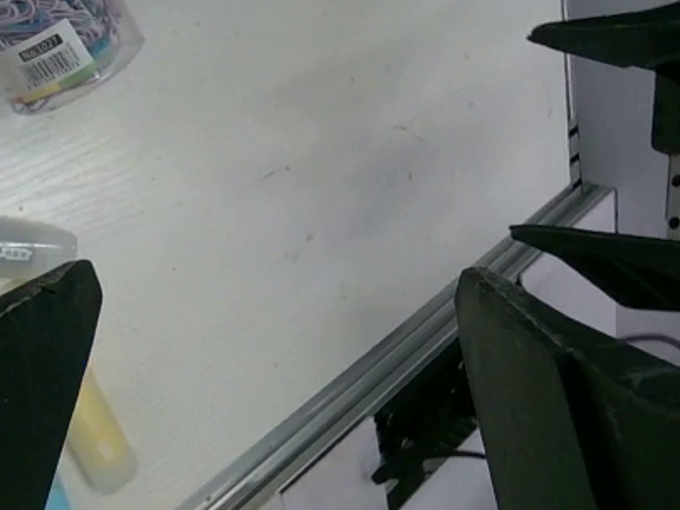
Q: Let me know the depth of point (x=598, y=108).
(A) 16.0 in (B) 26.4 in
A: (B)
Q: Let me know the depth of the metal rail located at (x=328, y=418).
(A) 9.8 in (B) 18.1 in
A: (B)
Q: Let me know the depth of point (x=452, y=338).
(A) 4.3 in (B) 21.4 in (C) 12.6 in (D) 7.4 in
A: (B)
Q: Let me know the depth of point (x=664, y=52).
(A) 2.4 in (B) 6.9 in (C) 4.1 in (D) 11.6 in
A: (D)
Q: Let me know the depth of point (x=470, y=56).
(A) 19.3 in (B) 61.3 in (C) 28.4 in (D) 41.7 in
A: (A)
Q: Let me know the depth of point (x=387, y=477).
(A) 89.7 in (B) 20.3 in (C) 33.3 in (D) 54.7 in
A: (B)
